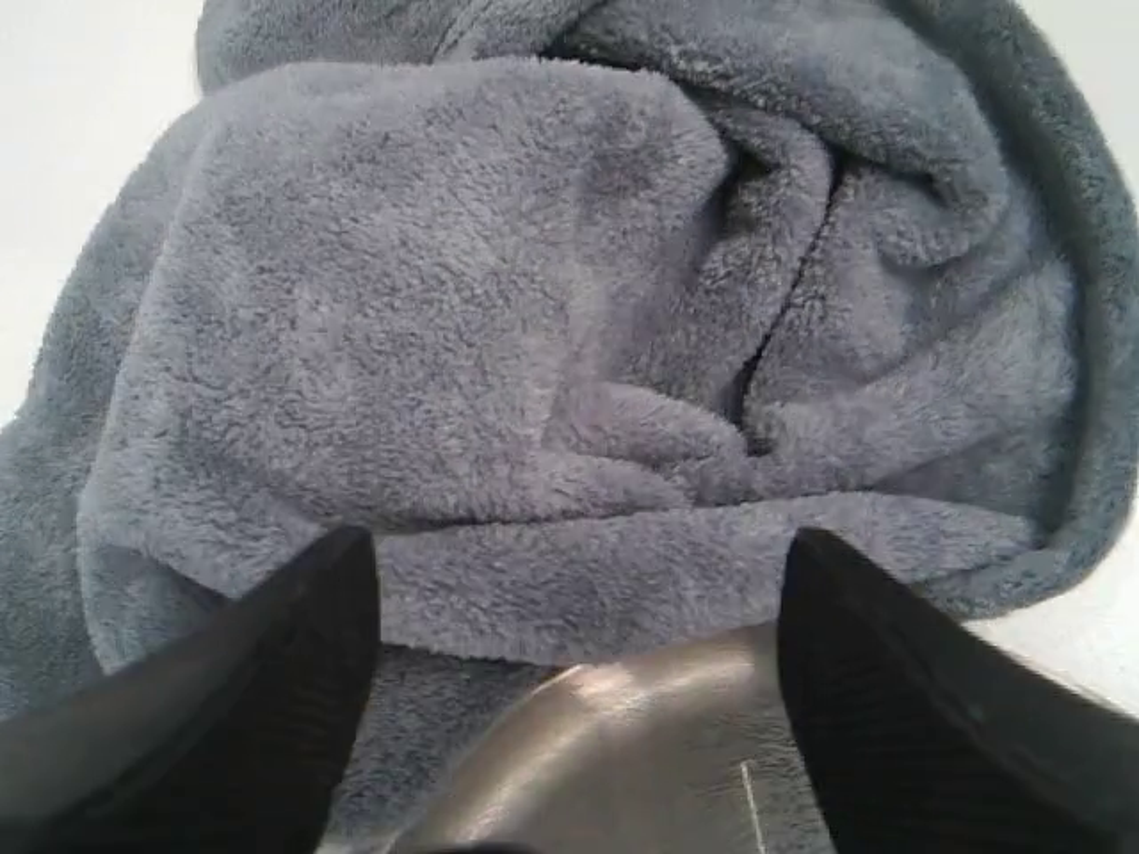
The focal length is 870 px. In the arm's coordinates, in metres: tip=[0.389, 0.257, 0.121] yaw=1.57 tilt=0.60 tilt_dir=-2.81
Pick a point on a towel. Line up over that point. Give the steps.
Towel: pixel (533, 301)
Spot straight below the gripper: (640, 614)
Offset right in the picture ≈ -0.023 m
Offset up in the picture ≈ 0.068 m
Picture right, in the arm's axes = (cos(yaw), sin(yaw)) = (cos(1.57), sin(1.57)) = (0.001, 1.000)
Picture up, in the arm's axes = (-sin(yaw), cos(yaw)) = (-1.000, 0.001)
Move = offset right × picture right + offset up × picture up = -0.023 × (0.001, 1.000) + 0.068 × (-1.000, 0.001) = (-0.068, -0.023) m
Goal = tip + move = (0.389, 0.257) + (-0.068, -0.023) = (0.321, 0.234) m
Length of the move = √((-0.068)² + (-0.023)²) = 0.072 m
Lined up to begin with (within 0.02 m)? 0.072 ≥ 0.02, so no
